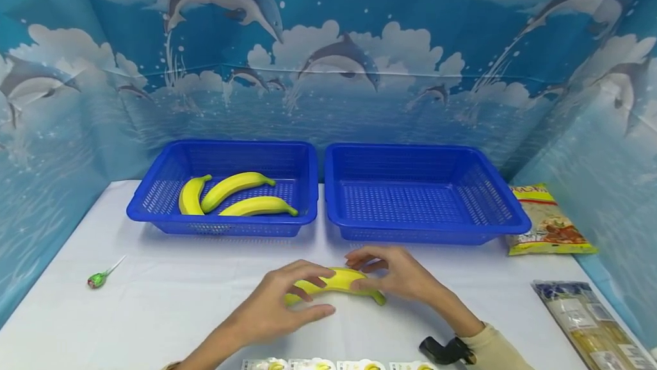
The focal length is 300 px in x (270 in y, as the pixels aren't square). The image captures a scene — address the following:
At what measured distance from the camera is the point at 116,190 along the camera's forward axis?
2.236ft

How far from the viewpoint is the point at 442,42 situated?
1.781 ft

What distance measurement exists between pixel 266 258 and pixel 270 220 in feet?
0.275

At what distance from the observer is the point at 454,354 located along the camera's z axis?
44.4cm

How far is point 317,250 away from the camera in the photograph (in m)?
0.609

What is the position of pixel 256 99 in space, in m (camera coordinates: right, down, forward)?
(-0.147, -0.193, 0.603)

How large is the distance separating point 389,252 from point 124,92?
58.0 centimetres

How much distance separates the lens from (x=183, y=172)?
69.1cm

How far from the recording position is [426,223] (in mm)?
680

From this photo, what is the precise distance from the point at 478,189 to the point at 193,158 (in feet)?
2.126

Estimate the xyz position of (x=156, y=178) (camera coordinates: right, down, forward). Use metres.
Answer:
(-0.360, -0.016, 0.600)

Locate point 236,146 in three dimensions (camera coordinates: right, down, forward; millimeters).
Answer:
(-227, -107, 727)

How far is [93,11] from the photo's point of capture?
0.438 m

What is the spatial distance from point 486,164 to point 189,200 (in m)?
0.633

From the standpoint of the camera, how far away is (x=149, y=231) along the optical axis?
23.74 inches

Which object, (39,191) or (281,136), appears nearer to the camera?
(39,191)

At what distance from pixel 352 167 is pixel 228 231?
0.332 m

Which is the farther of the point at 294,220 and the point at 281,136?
the point at 281,136

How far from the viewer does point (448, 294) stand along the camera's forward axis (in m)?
0.458

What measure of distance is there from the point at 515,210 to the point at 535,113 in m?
0.238
